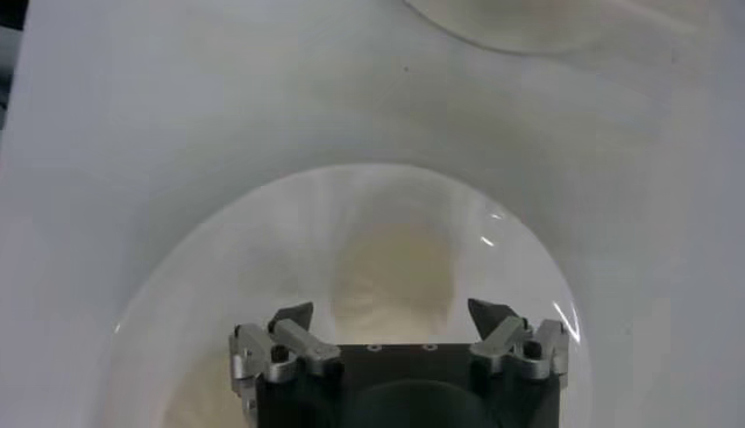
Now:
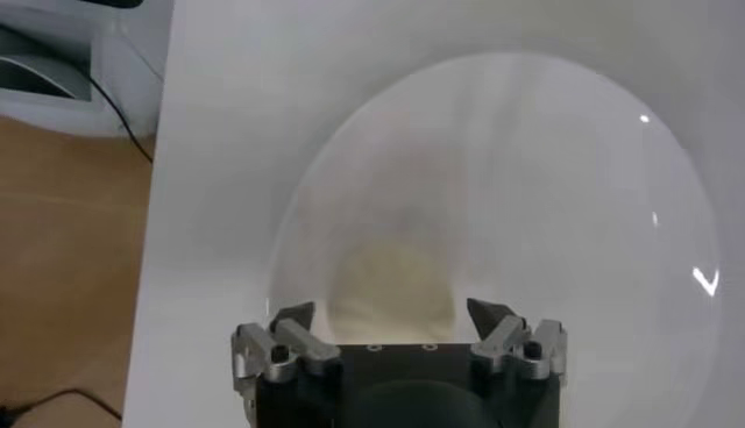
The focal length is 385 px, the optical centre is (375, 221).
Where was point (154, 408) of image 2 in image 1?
out of view
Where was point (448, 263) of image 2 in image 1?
hidden
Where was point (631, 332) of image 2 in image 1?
out of view
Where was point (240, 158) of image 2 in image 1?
[82, 259]
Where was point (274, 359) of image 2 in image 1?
on the gripper
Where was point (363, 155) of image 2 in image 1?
[213, 262]
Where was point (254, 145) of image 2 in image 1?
[99, 246]
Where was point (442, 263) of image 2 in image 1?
hidden
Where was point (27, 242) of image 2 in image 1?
out of view
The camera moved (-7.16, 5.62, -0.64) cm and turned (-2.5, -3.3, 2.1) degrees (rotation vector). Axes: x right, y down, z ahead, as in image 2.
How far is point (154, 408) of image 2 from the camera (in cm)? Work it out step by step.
Match in image 1: out of view, so can't triangulate
Depth by eye ≈ 23.2 cm
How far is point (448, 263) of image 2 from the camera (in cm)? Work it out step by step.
Match in image 1: hidden, so can't triangulate
Depth by eye ≈ 25.5 cm
